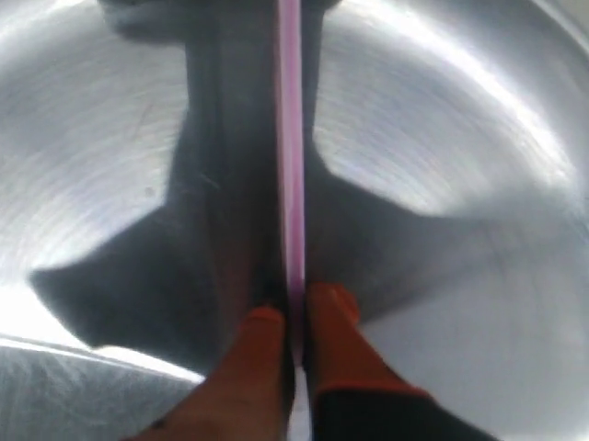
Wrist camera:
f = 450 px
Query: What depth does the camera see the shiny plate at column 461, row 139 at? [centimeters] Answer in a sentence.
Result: Its depth is about 10.4 centimeters.
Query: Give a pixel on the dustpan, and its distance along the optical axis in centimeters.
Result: The camera can't see the dustpan from here.
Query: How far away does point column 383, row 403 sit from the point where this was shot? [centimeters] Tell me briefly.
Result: Roughly 6.8 centimeters.
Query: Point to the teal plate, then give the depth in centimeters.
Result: This photo doesn't show any teal plate.
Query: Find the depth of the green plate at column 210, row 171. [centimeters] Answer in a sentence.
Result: I can't find the green plate in this picture.
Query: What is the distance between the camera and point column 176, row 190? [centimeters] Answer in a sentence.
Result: Its depth is about 10.4 centimeters.
